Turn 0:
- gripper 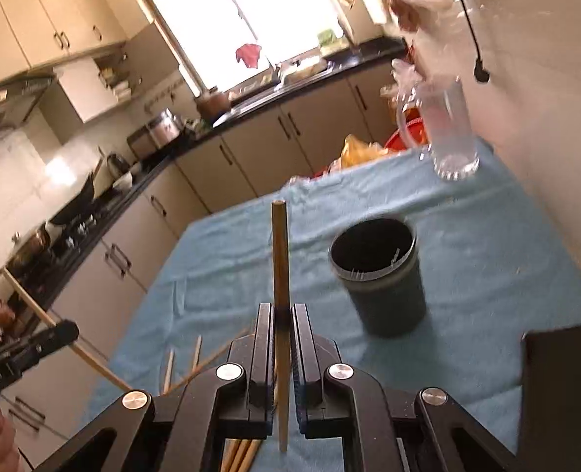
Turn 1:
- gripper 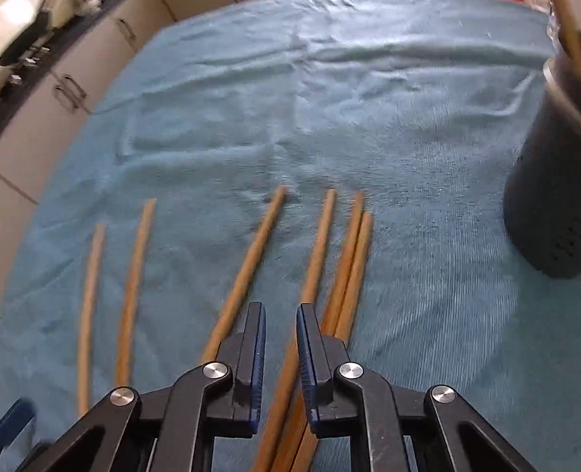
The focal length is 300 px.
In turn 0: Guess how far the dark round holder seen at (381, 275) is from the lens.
Estimated at 235 mm.
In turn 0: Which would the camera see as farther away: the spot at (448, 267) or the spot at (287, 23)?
That would be the spot at (287, 23).
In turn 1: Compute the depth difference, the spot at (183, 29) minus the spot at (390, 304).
236 mm farther.
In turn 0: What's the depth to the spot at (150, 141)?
Close to 1594 mm.
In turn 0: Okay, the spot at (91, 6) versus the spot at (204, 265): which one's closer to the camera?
It looks like the spot at (204, 265) is nearer.
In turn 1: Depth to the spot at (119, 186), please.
Roughly 232 mm.
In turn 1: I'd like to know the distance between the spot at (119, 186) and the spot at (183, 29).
316 mm
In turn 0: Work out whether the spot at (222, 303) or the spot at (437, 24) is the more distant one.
My answer is the spot at (437, 24).
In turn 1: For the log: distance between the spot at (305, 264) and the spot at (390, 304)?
Best guess: 49 mm.
